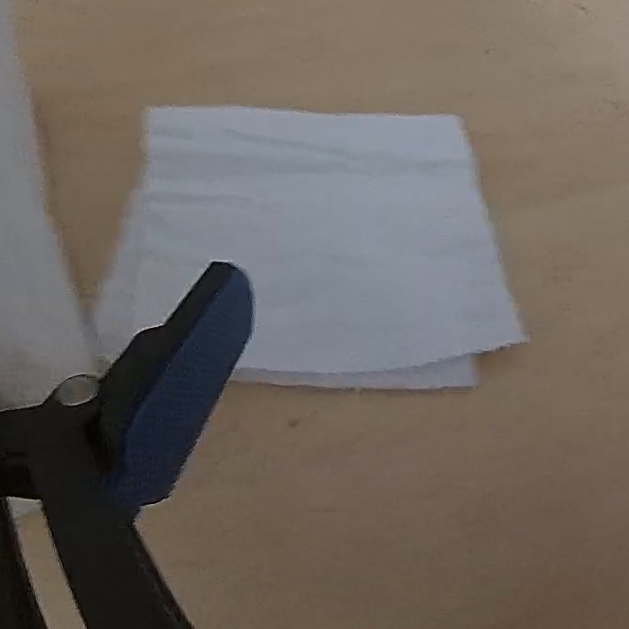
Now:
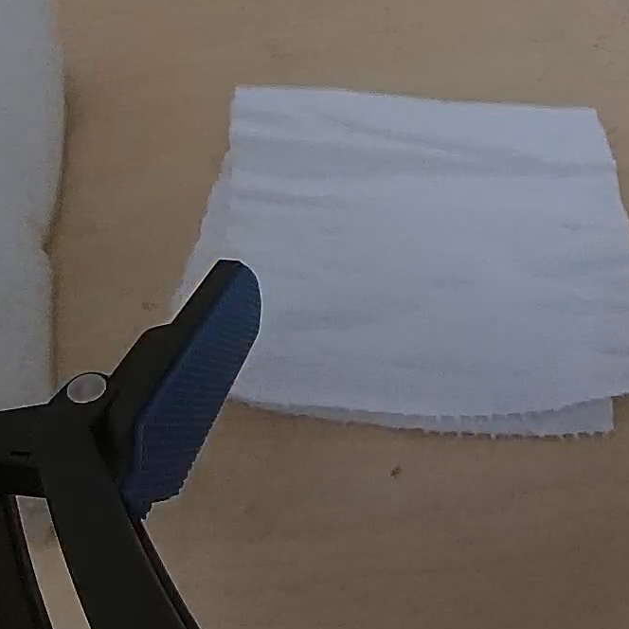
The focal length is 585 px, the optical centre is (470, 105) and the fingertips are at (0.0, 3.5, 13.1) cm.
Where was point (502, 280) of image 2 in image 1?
[374, 259]
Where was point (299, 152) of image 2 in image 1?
[203, 161]
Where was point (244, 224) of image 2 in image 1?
[161, 224]
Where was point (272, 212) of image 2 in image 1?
[184, 214]
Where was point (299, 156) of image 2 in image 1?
[203, 165]
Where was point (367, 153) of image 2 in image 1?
[260, 160]
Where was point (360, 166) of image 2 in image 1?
[255, 171]
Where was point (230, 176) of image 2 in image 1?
[145, 184]
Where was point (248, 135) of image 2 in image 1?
[160, 149]
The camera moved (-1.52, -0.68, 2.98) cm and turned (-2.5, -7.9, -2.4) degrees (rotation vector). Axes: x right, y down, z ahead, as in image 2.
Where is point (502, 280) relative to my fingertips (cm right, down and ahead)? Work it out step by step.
Same point in image 1: (374, 259)
Lens distortion: too large to triangulate
Depth by eye ≈ 15.0 cm
Right of the camera ≈ 0.8 cm
Down from the camera ≈ 4.7 cm
From the fingertips = (right, down, depth) − fingertips = (0.8, 4.7, 15.0) − (0.0, 3.5, 13.1) = (0.8, 1.2, 1.9) cm
Between the fingers? no
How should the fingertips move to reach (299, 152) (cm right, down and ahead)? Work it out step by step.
Same point in image 1: (203, 161)
Lens distortion: too large to triangulate
Depth by eye ≈ 17.3 cm
Right of the camera ≈ -5.2 cm
Down from the camera ≈ 1.5 cm
From the fingertips = (right, down, depth) − fingertips = (-5.2, 1.5, 17.3) − (0.0, 3.5, 13.1) = (-5.2, -2.0, 4.2) cm
Between the fingers? no
